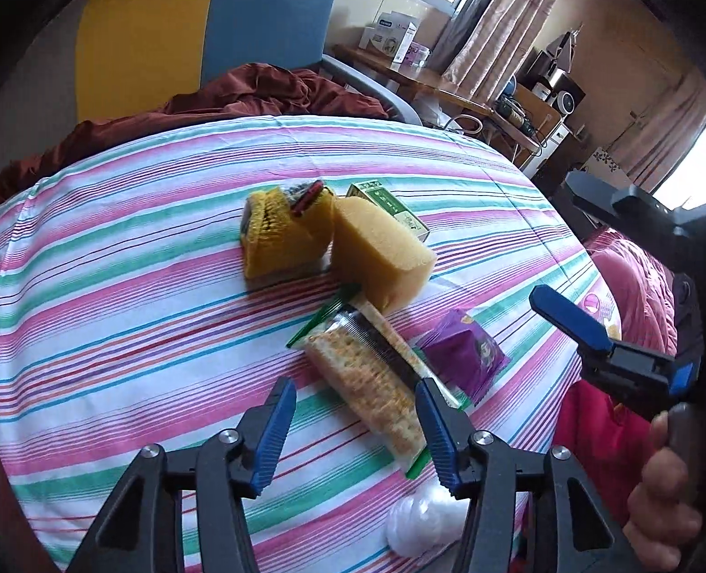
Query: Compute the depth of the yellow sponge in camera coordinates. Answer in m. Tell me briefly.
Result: About 0.156 m.
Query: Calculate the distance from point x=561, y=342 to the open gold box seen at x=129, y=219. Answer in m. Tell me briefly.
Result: The camera can't see the open gold box from here.
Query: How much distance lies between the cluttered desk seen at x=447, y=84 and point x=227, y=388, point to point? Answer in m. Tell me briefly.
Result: Straight line: 1.440 m.
